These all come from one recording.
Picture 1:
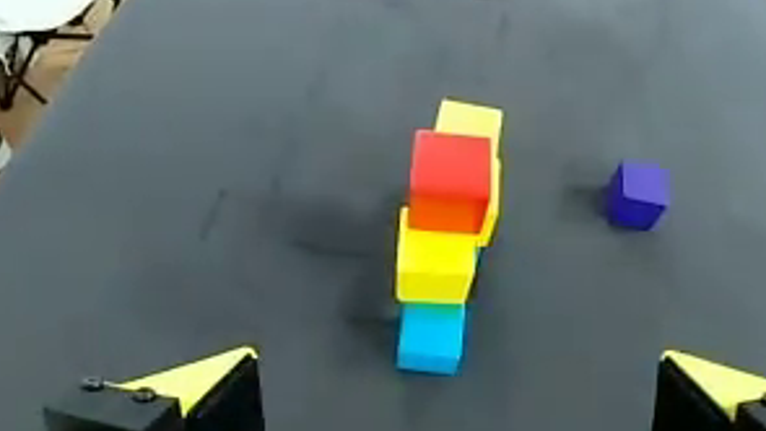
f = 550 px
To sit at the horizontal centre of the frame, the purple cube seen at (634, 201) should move left.
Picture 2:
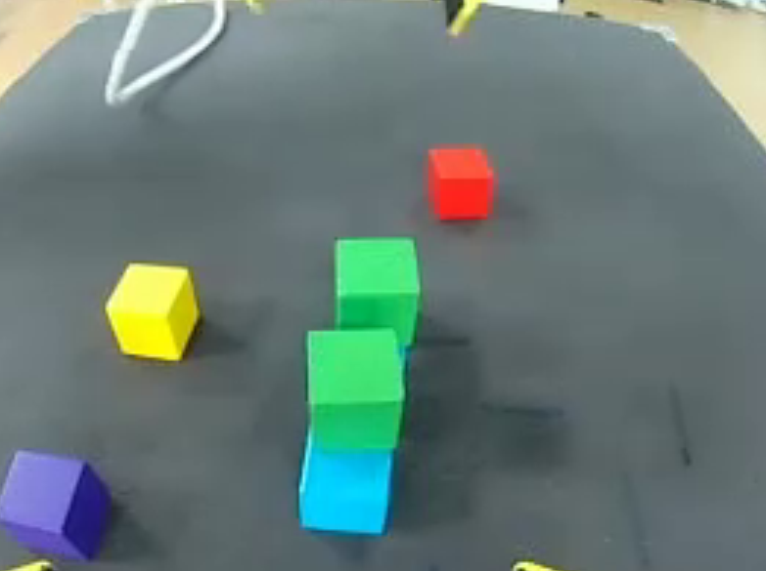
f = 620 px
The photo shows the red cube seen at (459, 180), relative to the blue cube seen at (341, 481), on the right.
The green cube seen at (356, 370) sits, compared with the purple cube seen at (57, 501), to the right in the photo.
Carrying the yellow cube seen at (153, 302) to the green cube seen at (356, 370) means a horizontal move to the right in the frame.
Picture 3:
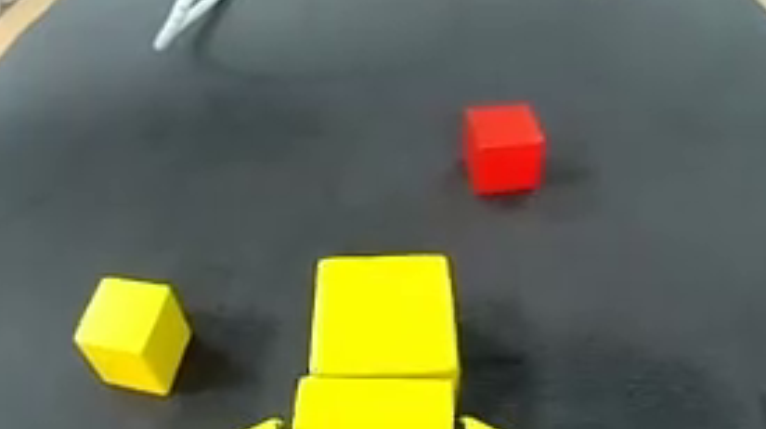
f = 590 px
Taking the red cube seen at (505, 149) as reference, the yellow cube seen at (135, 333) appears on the left side in the photo.
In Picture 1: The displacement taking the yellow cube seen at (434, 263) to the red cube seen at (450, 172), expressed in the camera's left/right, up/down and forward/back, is 0.6 cm to the right, 3.6 cm up and 0.7 cm back.
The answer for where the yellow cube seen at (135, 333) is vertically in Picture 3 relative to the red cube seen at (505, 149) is down.
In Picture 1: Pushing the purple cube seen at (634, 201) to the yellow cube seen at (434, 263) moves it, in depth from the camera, closer
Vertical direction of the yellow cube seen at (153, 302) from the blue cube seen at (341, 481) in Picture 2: up
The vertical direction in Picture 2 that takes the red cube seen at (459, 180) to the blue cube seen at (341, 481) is down.
